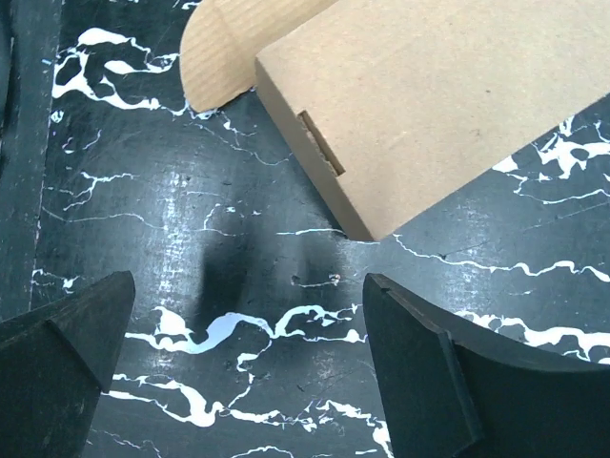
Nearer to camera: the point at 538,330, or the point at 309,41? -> The point at 309,41 is nearer.
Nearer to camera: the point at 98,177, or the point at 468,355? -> The point at 468,355 is nearer.
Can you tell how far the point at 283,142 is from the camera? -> It's roughly 219 mm from the lens.
